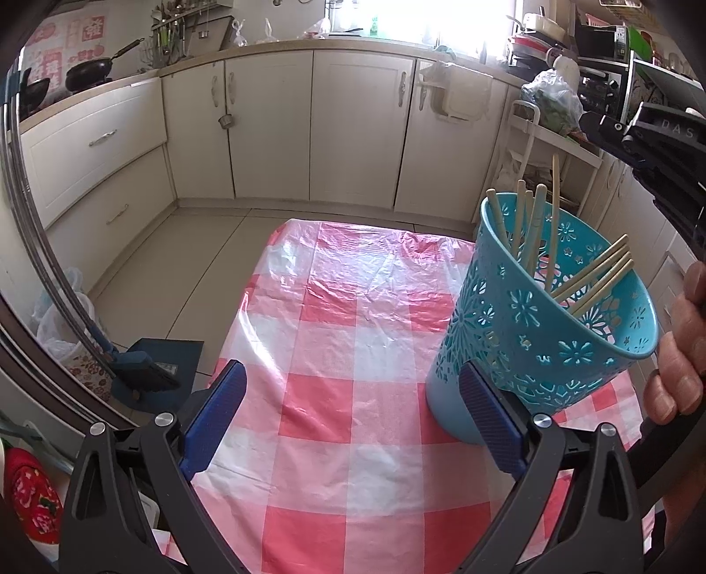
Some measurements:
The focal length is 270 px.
**Question:** From the camera's viewpoint, is the pink checked tablecloth at pixel 353,336 closer in than the point at 357,521? Yes or no?
**Answer:** No

**Question:** Could you estimate how far the teal cut-out basket at pixel 543,327 is from the camera, in inches?
**Answer:** Roughly 3.3 inches

**Question:** How far from the pink checked tablecloth at pixel 353,336 is the teal cut-out basket at pixel 543,327, in inches?
**Answer:** Roughly 7.2 inches

**Question:** Say how far the point at 357,521 is from the point at 507,331. (Unit: inches)
**Answer:** Roughly 6.1 inches

**Question:** Between the point at 489,130 and the point at 525,109, which is nearer the lens?
**Answer:** The point at 525,109

